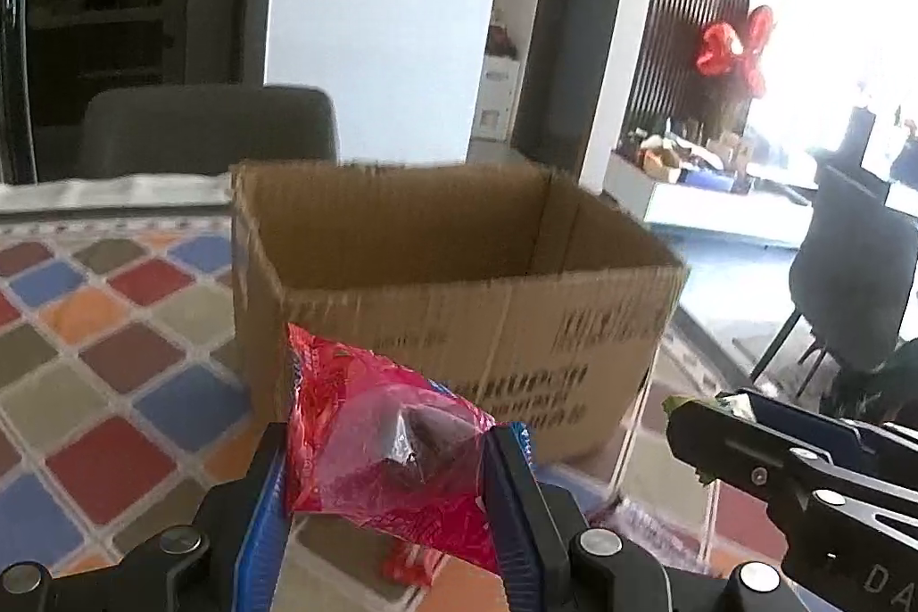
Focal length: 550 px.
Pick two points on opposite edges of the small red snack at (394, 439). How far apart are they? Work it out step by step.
True size ≈ 3.7 cm
Edges: (369, 527), (415, 372)
Apparent size = √((415 - 369)² + (527 - 372)²) = 162 px
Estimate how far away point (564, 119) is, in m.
3.197
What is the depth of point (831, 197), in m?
1.031
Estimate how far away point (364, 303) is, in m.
0.209
